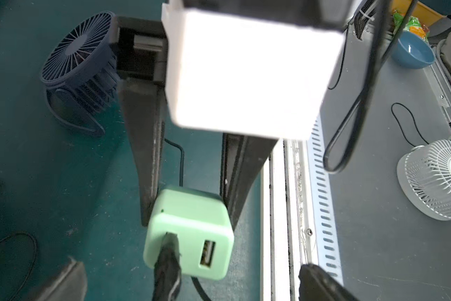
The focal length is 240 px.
[request] L/R offset to the dark blue fan at (81, 65) from the tips in centimeters? Number only. Count right as positive.
[reply] -12.8
[request] How far above or below the gripper's pointing line does the dark blue fan at (81, 65) sit in the in-hand camera in centimeters? Number only. Positive means down.
[reply] -3.9
[request] would 40 centimetres of forward travel leave the gripper short of the dark blue fan at (81, 65)
(Y/N)
[reply] N
